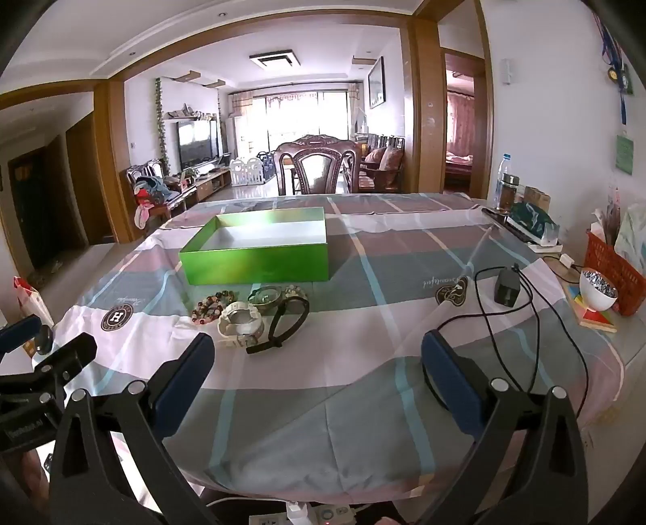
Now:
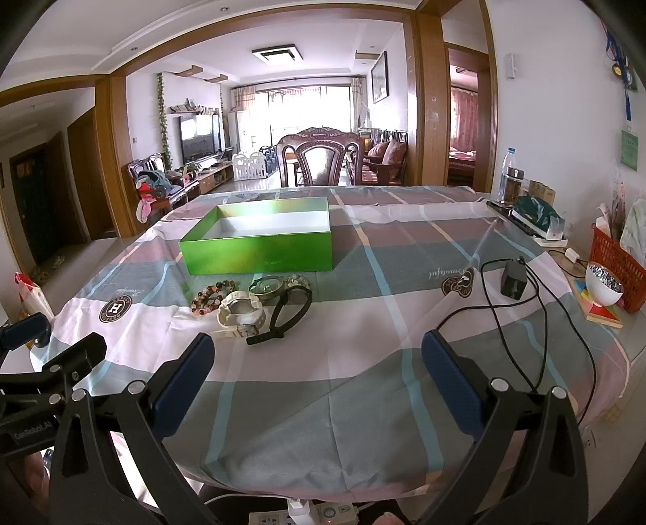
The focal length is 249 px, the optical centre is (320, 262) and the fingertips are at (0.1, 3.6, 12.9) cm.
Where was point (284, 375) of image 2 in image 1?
[282, 382]
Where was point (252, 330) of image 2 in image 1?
[251, 340]
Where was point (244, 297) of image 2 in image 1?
[243, 308]
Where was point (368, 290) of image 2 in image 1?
[364, 300]
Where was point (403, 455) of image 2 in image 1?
[397, 458]
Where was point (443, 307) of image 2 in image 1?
[437, 316]
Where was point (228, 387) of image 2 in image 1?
[229, 395]
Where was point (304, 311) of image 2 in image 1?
[301, 321]
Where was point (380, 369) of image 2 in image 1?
[375, 376]
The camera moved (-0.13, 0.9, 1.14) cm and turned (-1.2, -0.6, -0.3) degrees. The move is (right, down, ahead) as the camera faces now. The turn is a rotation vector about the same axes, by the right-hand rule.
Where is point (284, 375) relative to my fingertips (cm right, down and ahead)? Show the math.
Same point in image 1: (282, 382)
Lens distortion: small
Without the rotation = (282, 382) rotated by (1.2, 0.6, 0.3) degrees = (284, 375)
Disparity in x = 284 - 284 = 0 px, too small to triangulate
Depth by eye ≈ 25.5 cm
Right of the camera ≈ -4.0 cm
Down from the camera ≈ 12.5 cm
From the fingertips = (right, down, depth) - fingertips = (-4.0, 12.5, 25.5) - (0.1, 3.6, 12.9) = (-4.1, 8.9, 12.6) cm
Between the fingers? no
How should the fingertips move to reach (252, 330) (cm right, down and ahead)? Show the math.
Same point in image 1: (251, 340)
Lens distortion: small
Without the rotation = (251, 340) rotated by (1.2, 0.6, 0.3) degrees = (254, 334)
Disparity in y = 334 - 330 = 4 px, too small to triangulate
Depth by eye ≈ 30.2 cm
Right of the camera ≈ -8.7 cm
Down from the camera ≈ 8.7 cm
From the fingertips = (right, down, depth) - fingertips = (-8.7, 8.7, 30.2) - (0.1, 3.6, 12.9) = (-8.8, 5.1, 17.3) cm
Between the fingers? no
